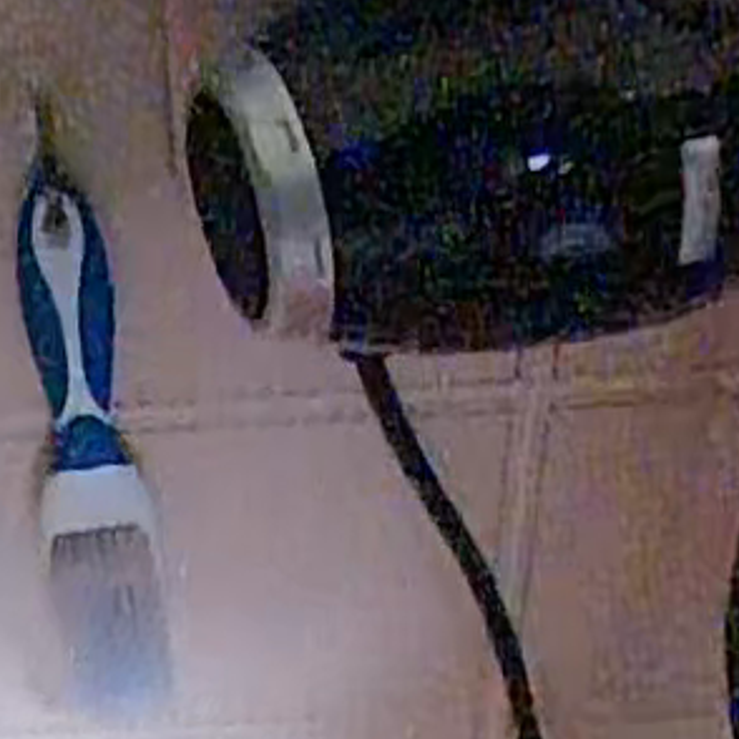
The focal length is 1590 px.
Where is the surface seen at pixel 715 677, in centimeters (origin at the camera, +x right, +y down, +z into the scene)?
(12.3, 11.0, 59.0)

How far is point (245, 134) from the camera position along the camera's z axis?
28.7 cm

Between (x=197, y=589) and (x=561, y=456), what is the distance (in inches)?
4.96

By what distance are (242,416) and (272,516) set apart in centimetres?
4.5

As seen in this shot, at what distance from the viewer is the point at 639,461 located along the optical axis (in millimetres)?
522

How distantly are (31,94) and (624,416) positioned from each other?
212 mm

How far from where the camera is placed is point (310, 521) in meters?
0.506

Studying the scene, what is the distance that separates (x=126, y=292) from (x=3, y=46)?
0.081 m

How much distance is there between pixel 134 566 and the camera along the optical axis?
514 millimetres

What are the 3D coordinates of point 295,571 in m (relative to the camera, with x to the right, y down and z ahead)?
(-0.024, 0.066, 0.520)

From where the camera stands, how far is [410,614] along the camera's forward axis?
0.539 m

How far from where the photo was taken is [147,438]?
1.557 feet

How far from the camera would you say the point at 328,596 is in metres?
0.530

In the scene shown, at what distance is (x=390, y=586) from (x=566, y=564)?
0.215ft

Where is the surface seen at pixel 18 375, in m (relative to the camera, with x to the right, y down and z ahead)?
(-0.101, 0.002, 0.452)

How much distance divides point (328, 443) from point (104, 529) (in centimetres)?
7.9

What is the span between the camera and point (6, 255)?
0.429 meters

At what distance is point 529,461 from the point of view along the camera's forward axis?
0.517 m
